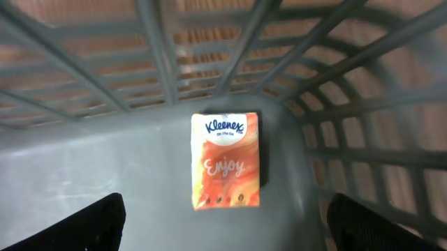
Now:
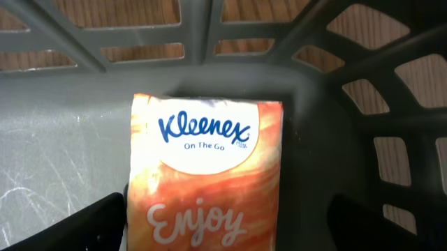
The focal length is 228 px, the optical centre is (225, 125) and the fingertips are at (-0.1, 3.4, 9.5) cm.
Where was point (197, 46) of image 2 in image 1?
[220, 88]
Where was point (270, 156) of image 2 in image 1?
[253, 136]
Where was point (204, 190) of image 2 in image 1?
[226, 152]
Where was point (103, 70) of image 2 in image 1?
[173, 104]
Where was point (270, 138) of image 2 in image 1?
[252, 128]
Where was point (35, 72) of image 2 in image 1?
[144, 109]
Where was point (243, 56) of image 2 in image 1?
[237, 93]
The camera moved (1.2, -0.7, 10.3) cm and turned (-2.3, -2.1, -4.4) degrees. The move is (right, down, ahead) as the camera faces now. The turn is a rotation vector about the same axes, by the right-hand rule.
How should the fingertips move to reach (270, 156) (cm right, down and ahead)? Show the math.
Same point in image 1: (253, 136)
Lens distortion: small
Corrected for the turn = (253, 136) rotated by (2.3, 2.1, 4.4) degrees = (261, 129)
Parallax in y = 129 - 156 = -27 px
Pixels from centre = 129 - 125 = 4 px
Depth = (focal length · move down - pixels from centre · move ahead) / parallax = (228 · (-0.7) - 4 · 10.3) / (-27) = (-159.6 - 41.2) / (-27) = -200.8 / (-27) = 7.4 cm
Right of the camera = (x - centre x) · depth / focal length = (270 - 225) · 7.4 / 228 = 1.5 cm
Down from the camera = (y - centre y) · depth / focal length = (156 - 125) · 7.4 / 228 = 1.0 cm
From the fingertips = (right, down, depth) - fingertips = (1.5, 1.0, 7.4) - (-0.1, 3.4, 9.5) = (1.6, -2.4, -2.1) cm
If I closed now, would that point be between the fingertips? no
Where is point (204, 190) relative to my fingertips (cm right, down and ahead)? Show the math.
Same point in image 1: (226, 152)
Lens distortion: small
Corrected for the turn = (226, 152) rotated by (2.3, 2.1, 4.4) degrees = (233, 143)
Parallax in y = 143 - 190 = -47 px
Pixels from centre = 143 - 125 = 18 px
Depth = (focal length · move down - pixels from centre · move ahead) / parallax = (228 · (-0.7) - 18 · 10.3) / (-47) = (-159.6 - 185.4) / (-47) = -345 / (-47) = 7.3 cm
Right of the camera = (x - centre x) · depth / focal length = (204 - 225) · 7.3 / 228 = -0.7 cm
Down from the camera = (y - centre y) · depth / focal length = (190 - 125) · 7.3 / 228 = 2.1 cm
From the fingertips = (right, down, depth) - fingertips = (-0.7, 2.1, 7.3) - (-0.1, 3.4, 9.5) = (-0.6, -1.3, -2.2) cm
If I closed now, would that point be between the fingertips? no
